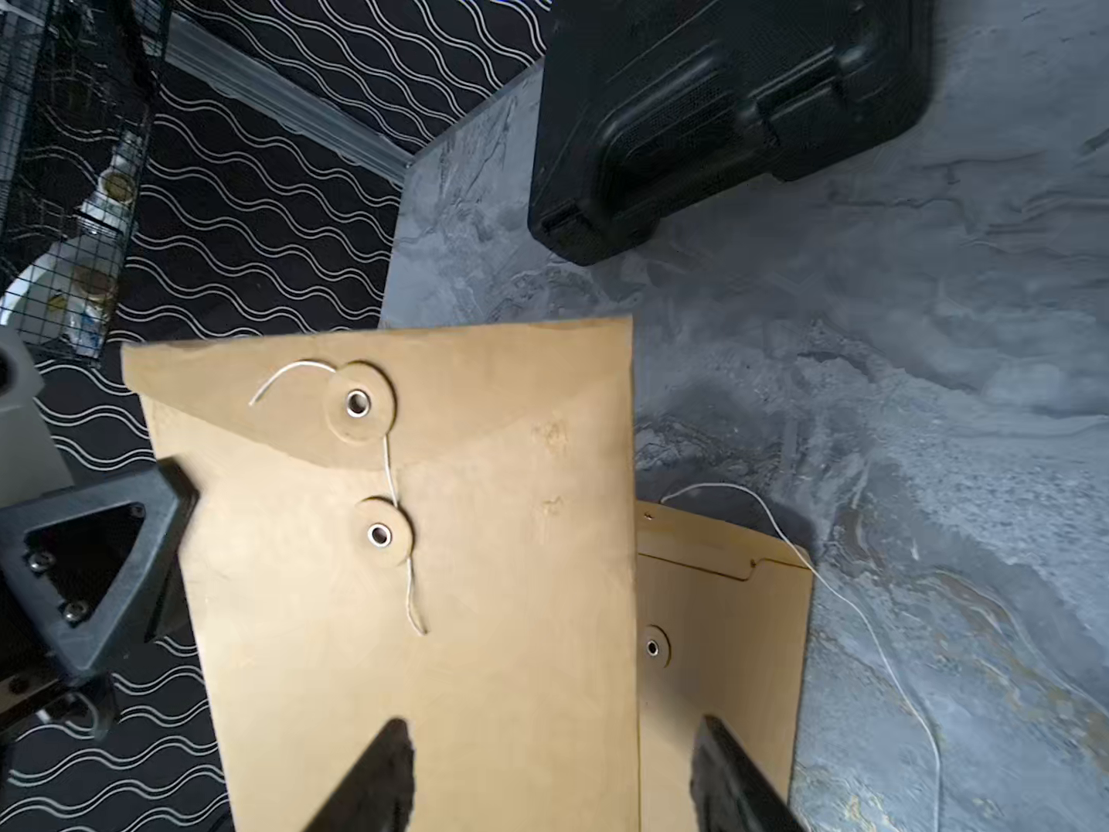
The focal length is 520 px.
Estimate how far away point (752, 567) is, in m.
0.275
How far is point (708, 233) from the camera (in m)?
0.337
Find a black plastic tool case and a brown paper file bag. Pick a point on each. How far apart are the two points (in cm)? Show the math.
Black plastic tool case: pixel (692, 94), depth ~ 28.7 cm
Brown paper file bag: pixel (511, 690), depth ~ 19.0 cm
Offset in the image plane ~ 28.2 cm
Depth offset = 28.7 - 19.0 = 9.7 cm
Total distance = sqrt(offset in the image plane**2 + depth offset**2) = sqrt(28.2**2 + 9.7**2) = 29.8 cm
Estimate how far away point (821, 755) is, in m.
0.241
